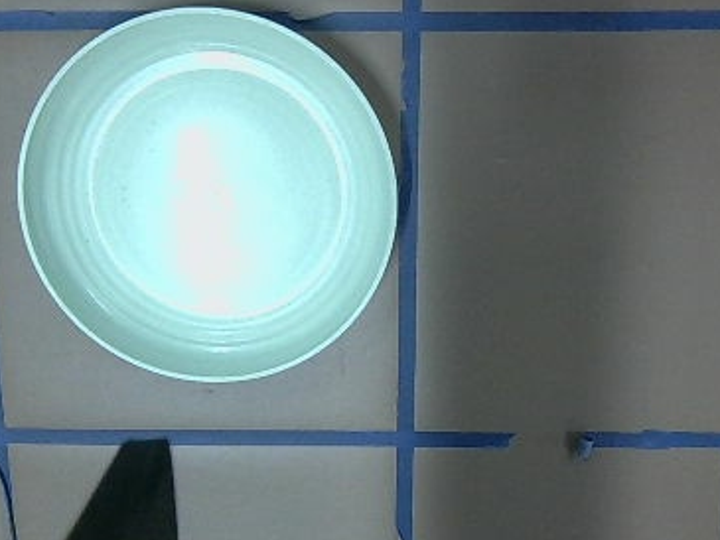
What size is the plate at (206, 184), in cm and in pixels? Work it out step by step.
Real size ≈ 19.5 cm
Edge pixels: (18, 195), (395, 195)
Size in pixels = 395 − 18 = 377 px
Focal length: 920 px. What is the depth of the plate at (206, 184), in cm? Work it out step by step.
Distance from the camera = focal length × real size ÷ size in pixels = 920 × 19.5 ÷ 377 = 47.6 cm
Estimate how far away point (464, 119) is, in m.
0.486
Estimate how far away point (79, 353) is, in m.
0.521
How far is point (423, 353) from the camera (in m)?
0.518
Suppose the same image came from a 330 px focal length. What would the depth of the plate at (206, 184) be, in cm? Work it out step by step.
Distance from the camera = focal length × real size ÷ size in pixels = 330 × 19.5 ÷ 377 = 17.1 cm
